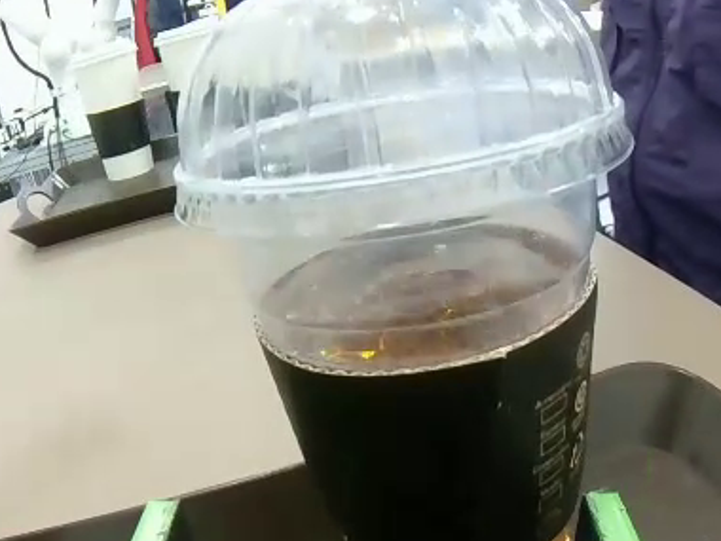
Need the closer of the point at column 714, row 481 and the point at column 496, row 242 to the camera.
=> point at column 496, row 242
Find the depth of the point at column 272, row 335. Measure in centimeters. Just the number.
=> 13.0
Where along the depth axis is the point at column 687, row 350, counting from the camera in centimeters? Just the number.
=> 31.2
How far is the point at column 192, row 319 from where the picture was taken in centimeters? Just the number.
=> 43.6
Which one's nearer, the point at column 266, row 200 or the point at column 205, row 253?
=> point at column 266, row 200
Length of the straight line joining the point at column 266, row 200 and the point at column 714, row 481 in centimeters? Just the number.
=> 20.2
